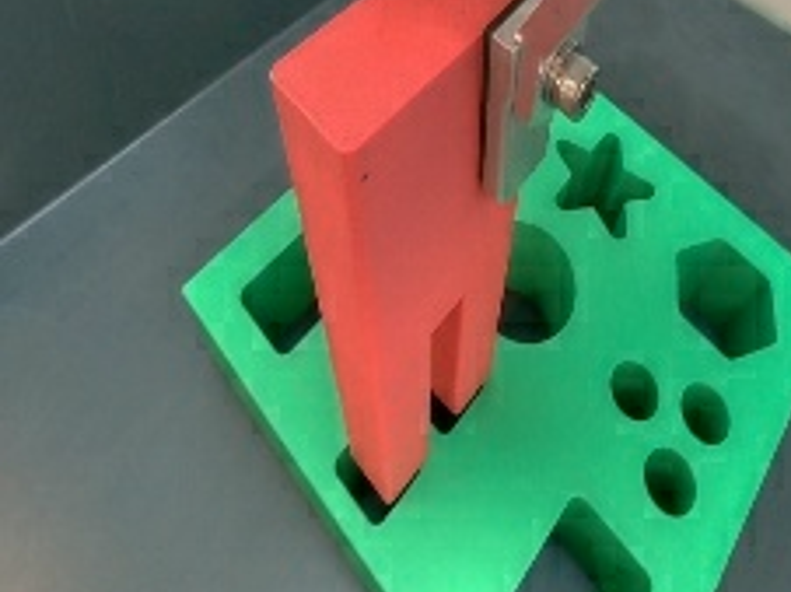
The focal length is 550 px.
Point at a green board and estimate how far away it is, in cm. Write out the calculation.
Position in the image: (659, 348)
Endpoints: (341, 530), (772, 243)
Span in the image = √((772 - 341)² + (530 - 243)²) = 518 px
Actual span ≈ 24.2 cm
Distance = focal length · actual span / span in the image = 550 · 24.2 / 518 = 25.7 cm
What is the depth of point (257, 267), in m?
0.261
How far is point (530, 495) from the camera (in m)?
0.223
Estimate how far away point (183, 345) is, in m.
0.294
